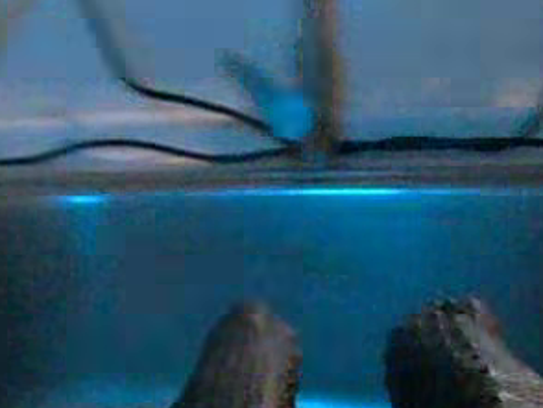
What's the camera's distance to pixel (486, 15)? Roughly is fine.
523 millimeters
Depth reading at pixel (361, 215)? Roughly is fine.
477 millimeters
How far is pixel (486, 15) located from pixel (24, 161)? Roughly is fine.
366 millimeters
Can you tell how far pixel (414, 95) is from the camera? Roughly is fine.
554 millimeters
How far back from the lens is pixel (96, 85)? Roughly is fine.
594 millimeters
